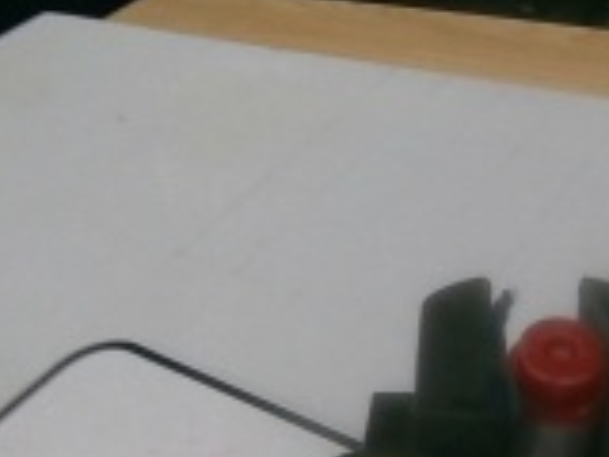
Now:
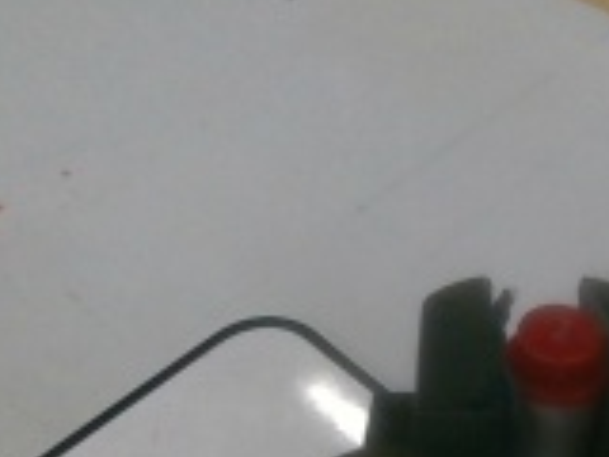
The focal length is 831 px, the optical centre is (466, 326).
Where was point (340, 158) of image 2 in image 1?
[163, 221]
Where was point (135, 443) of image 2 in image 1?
out of view
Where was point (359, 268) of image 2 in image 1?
[178, 294]
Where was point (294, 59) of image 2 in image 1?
[126, 160]
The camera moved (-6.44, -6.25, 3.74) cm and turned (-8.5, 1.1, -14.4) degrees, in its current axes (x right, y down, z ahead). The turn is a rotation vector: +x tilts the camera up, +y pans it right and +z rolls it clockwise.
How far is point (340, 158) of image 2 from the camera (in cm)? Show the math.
Same point in image 1: (163, 221)
Lens distortion: small
With the camera's turn undone = (163, 221) rotated by (8.5, -1.1, 14.4) degrees = (186, 14)
Disparity in x = 186 - 340 = -154 px
Pixels from centre = 186 - 466 = -280 px
Depth = (focal length * move right - pixels from centre * move ahead) / disparity = (831 * (-6.44) - (-280) * 3.74) / (-154) = (-5351.64 - (-1047.2)) / (-154) = -4304.44 / (-154) = 28.0 cm
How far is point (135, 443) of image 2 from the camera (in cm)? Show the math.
Same point in image 1: out of view, so can't triangulate
Estimated depth: about 20.5 cm
